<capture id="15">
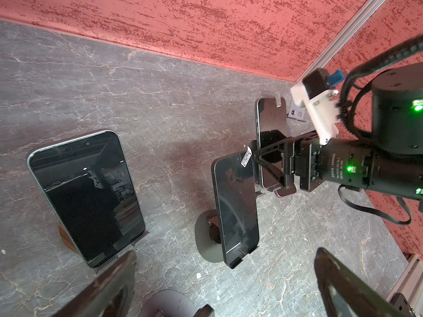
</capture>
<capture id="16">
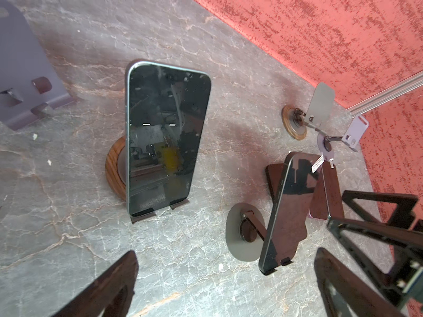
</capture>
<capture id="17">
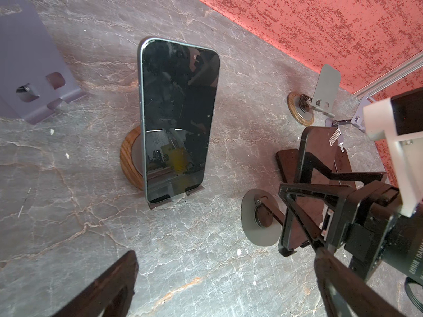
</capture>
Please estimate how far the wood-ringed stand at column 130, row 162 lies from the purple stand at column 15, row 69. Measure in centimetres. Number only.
11.8

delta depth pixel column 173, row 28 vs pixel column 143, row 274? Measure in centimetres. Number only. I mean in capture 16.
13.7

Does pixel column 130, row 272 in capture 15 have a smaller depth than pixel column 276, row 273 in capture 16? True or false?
true

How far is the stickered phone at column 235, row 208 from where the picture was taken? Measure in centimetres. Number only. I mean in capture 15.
24.8

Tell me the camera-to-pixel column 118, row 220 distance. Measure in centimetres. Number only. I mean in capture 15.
22.6

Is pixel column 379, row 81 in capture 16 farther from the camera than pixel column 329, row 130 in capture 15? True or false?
true

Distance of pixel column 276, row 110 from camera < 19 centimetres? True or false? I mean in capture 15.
false

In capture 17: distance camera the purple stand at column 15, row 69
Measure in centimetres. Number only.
17.0

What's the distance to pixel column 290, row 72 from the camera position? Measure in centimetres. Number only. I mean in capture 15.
74.4

